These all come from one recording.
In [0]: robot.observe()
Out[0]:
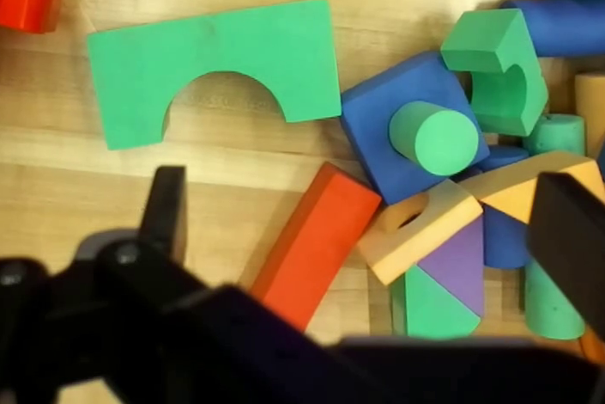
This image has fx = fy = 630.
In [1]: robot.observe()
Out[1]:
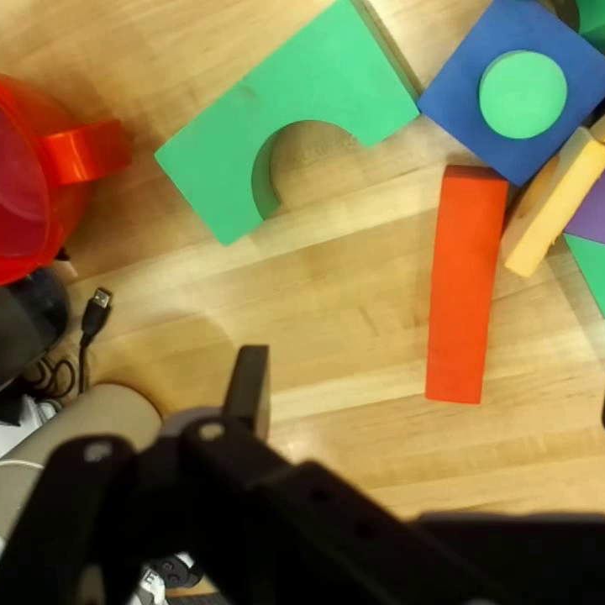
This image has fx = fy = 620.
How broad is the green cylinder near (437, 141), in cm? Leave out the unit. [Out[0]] 3.6
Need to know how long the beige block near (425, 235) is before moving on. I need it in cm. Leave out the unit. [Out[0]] 7.7
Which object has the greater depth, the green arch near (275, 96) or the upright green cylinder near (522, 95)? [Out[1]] green arch
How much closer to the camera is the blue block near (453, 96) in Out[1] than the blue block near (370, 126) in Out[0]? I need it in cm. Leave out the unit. 7.2
